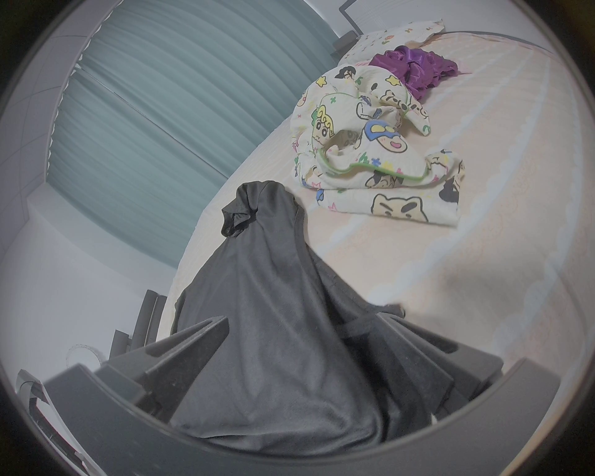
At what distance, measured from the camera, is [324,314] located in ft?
0.405

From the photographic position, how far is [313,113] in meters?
0.256

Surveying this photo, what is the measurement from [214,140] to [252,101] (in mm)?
477

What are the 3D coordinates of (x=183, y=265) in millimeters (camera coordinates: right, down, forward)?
(-597, 140, 731)

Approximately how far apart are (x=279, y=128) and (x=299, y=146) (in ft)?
2.473

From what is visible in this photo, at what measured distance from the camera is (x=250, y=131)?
1239 millimetres

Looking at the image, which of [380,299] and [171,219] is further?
[171,219]

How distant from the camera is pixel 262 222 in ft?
0.892

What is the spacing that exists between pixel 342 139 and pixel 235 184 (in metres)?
0.696

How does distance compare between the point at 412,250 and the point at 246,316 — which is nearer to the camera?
the point at 412,250

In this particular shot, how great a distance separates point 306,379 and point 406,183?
180 millimetres

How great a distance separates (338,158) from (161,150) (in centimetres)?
179.2

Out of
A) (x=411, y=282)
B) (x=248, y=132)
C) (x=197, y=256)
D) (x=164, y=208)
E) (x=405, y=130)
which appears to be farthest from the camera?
(x=164, y=208)

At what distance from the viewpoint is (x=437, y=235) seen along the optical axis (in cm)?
9.8

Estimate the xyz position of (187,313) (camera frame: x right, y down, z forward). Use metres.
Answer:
(-0.283, 0.194, 0.342)

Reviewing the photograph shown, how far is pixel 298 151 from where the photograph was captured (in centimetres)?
30.6

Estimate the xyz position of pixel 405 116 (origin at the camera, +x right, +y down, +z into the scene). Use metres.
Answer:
(0.133, -0.148, 0.142)

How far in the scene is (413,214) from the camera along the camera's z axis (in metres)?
0.109

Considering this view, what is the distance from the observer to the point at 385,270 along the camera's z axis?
0.382 ft

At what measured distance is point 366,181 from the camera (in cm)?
13.5

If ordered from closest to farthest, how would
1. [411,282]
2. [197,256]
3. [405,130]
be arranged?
[411,282]
[405,130]
[197,256]

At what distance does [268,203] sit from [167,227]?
2039 mm

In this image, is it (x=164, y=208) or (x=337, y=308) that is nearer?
(x=337, y=308)
